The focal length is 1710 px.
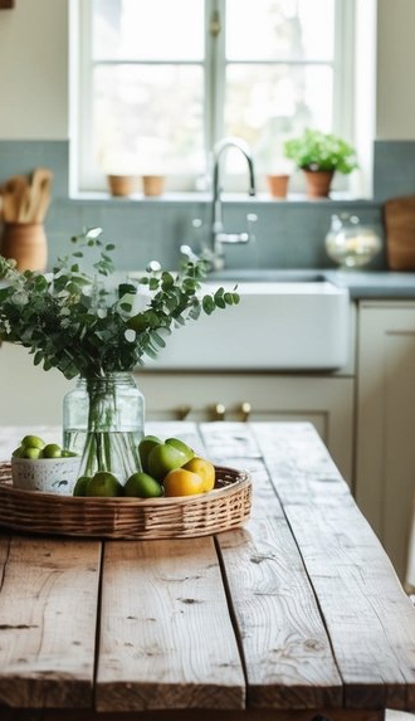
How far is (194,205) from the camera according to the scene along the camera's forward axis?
556cm

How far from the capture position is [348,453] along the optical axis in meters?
5.13

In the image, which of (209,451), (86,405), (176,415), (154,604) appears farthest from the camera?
(176,415)

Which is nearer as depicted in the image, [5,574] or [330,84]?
[5,574]

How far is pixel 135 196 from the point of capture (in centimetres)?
559

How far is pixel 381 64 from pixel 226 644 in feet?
11.6

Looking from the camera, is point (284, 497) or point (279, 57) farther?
point (279, 57)

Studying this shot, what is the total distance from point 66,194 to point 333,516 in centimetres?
266

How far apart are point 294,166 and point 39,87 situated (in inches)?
36.4

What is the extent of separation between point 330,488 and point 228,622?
2.89 ft

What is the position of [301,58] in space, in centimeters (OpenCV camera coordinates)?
(31, -101, 577)

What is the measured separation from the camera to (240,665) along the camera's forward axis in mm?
2249

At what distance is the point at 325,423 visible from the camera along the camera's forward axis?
16.7 ft

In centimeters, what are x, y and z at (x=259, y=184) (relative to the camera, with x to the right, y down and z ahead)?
(17, -59, 574)

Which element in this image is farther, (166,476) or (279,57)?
(279,57)

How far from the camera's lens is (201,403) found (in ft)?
16.6

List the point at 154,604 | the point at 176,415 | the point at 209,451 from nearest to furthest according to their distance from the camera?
the point at 154,604, the point at 209,451, the point at 176,415

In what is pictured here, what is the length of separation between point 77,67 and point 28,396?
1257mm

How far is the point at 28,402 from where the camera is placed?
5.02 m

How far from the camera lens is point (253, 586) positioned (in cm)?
260

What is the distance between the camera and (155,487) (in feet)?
9.45

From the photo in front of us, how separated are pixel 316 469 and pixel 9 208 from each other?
2.27 metres

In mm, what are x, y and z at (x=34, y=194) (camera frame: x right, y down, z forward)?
(-549, -527, 5405)
